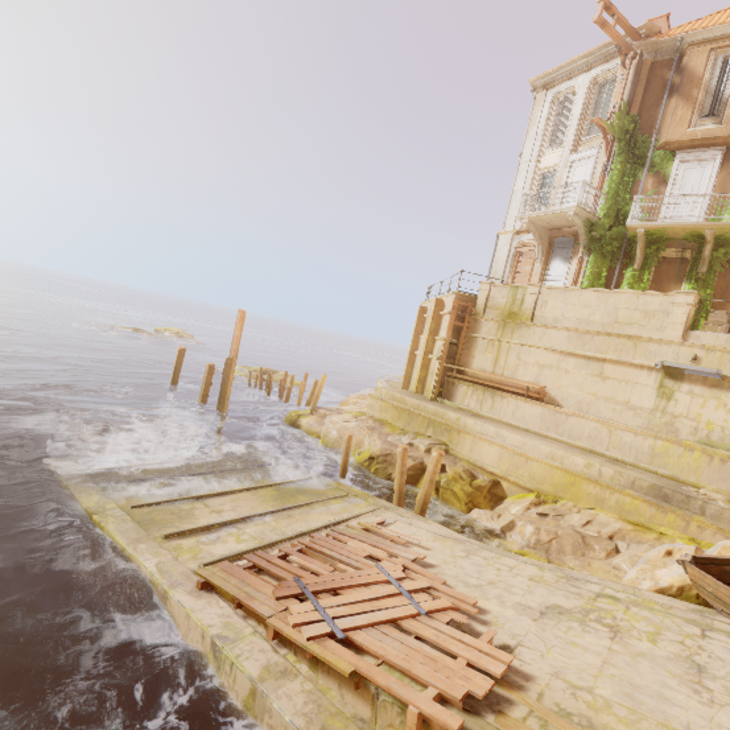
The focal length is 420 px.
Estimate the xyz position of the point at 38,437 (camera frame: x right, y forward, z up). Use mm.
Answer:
(-11778, 15737, -2697)

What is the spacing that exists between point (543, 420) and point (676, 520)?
5.63 m

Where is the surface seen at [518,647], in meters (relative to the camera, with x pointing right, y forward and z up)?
(2.35, 6.14, -4.34)

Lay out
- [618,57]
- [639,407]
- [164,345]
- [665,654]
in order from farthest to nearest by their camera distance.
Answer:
[164,345]
[618,57]
[639,407]
[665,654]

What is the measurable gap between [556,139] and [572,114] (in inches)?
54.8

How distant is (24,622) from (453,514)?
37.0 feet

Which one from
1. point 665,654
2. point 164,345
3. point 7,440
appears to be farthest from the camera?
point 164,345

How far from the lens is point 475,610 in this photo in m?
6.79

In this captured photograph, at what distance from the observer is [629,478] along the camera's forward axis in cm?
1160

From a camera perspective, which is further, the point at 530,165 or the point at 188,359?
the point at 188,359

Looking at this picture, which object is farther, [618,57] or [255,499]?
[618,57]

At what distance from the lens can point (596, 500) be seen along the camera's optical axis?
12062 millimetres

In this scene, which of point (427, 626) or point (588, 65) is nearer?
point (427, 626)

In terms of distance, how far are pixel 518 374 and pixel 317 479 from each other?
8971 mm

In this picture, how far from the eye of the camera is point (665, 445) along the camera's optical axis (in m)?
12.5

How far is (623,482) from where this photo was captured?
11695mm

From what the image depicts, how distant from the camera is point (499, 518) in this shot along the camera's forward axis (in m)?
13.0

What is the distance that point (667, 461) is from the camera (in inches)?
487

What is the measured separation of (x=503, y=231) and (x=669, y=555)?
63.7ft

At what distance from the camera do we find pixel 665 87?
18.7 meters

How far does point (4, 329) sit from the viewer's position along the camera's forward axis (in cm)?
3833

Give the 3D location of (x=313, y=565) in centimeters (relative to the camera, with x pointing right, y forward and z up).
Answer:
(-99, 811, -395)

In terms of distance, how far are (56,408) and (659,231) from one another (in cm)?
2697
